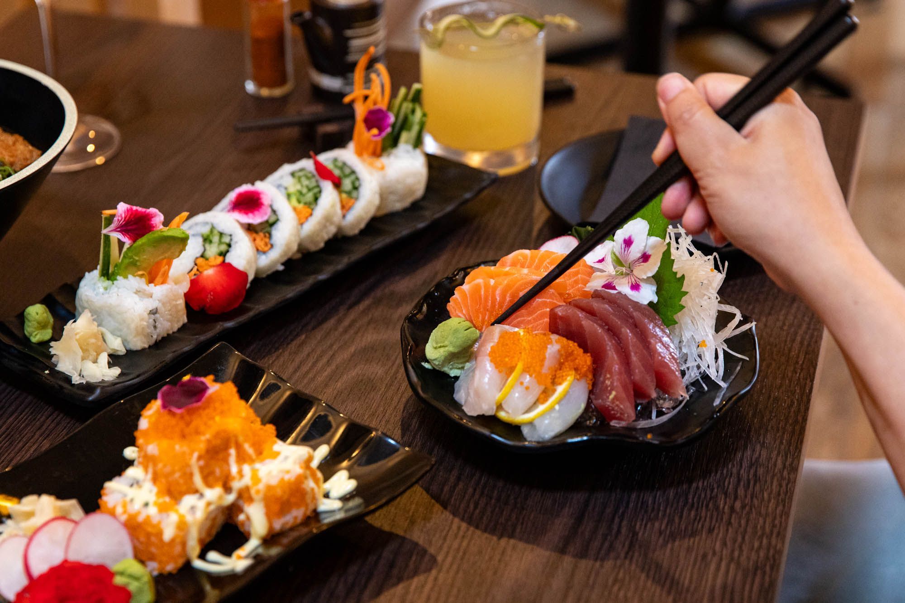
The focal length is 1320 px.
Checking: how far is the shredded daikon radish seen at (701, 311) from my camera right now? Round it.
0.70 m
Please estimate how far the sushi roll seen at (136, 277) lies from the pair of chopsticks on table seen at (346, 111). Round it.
0.29 m
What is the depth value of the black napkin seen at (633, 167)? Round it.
0.88 m
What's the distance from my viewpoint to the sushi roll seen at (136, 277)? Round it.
0.72 m
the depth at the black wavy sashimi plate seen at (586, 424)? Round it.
0.66 m
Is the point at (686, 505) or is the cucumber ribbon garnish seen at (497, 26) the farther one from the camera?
The cucumber ribbon garnish seen at (497, 26)
